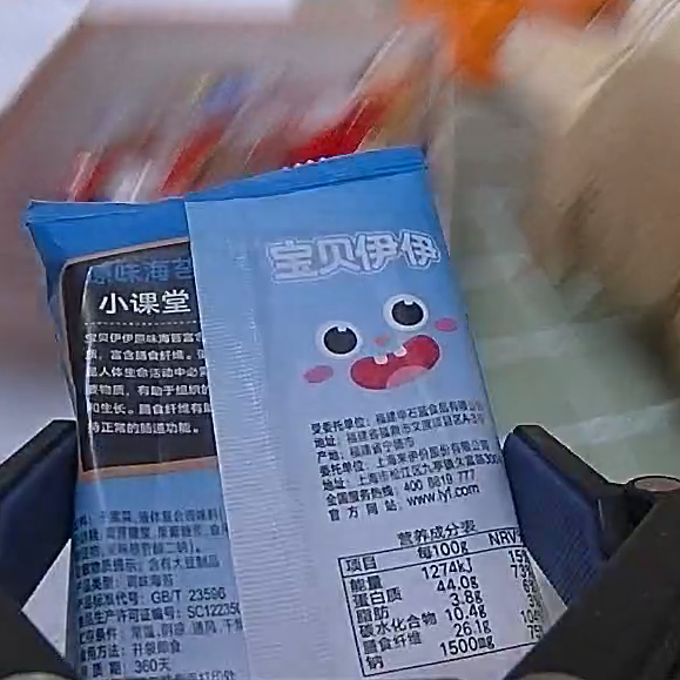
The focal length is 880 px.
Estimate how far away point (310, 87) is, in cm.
46.5
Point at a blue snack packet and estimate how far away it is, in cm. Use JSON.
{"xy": [290, 503], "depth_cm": 11.9}
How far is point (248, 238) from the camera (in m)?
0.144
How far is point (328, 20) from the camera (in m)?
0.446
